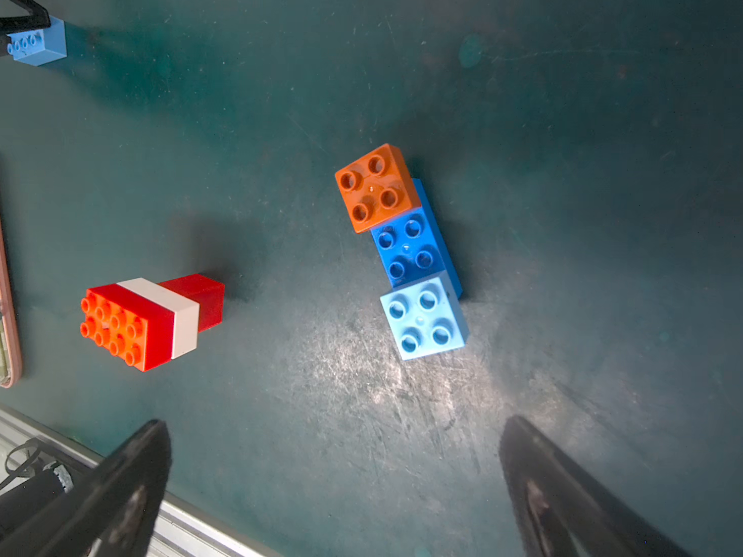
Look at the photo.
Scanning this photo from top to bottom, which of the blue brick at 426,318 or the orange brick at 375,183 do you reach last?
the blue brick

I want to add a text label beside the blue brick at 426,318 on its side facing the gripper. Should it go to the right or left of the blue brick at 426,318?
left

